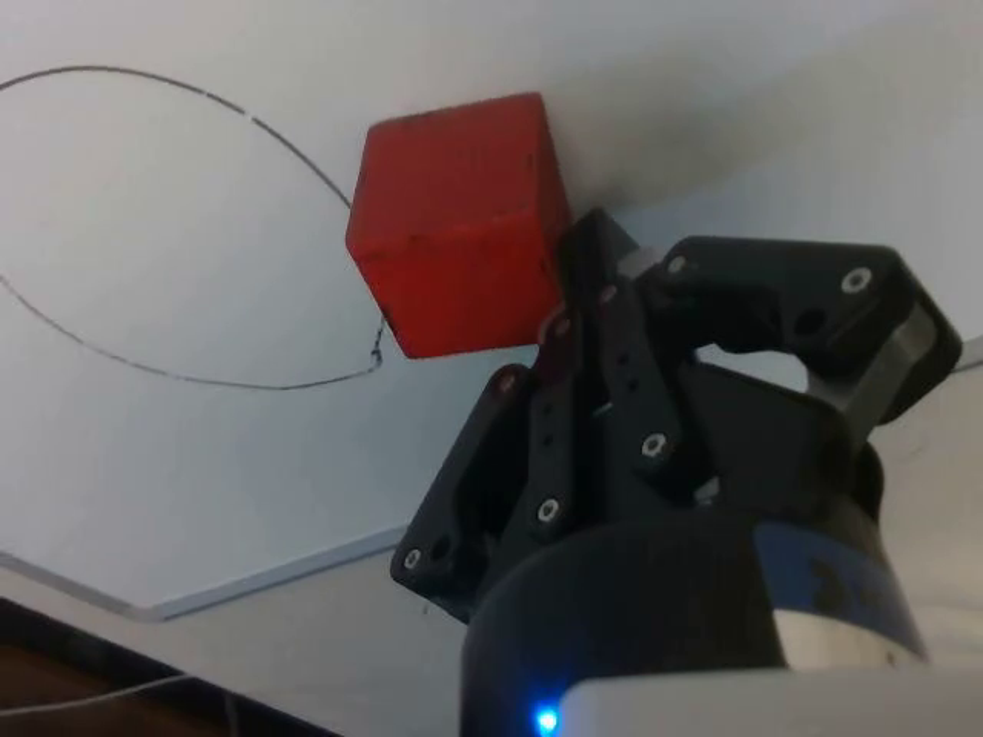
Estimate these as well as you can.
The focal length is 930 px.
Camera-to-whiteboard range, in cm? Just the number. 38
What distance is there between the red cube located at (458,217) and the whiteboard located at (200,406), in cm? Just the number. 21
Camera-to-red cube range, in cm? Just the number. 22
